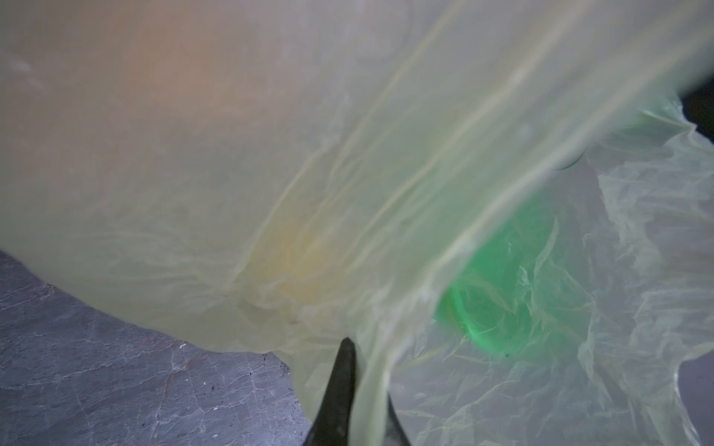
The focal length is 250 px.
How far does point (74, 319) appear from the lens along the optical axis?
0.656 feet

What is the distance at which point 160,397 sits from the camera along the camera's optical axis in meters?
0.21

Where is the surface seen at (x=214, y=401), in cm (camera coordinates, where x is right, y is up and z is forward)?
(-12.7, -15.7, 22.3)

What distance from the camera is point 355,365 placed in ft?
0.26

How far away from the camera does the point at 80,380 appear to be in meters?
0.19

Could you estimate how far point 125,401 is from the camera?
0.647 feet

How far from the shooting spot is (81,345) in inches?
7.75

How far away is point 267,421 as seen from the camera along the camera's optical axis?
236mm

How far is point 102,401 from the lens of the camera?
0.19m

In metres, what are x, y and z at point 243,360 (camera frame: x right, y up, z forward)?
(-0.111, -0.134, 0.243)

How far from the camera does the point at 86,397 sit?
0.19m

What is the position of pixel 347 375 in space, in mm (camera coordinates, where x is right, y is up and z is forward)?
(-2, -45, 74)
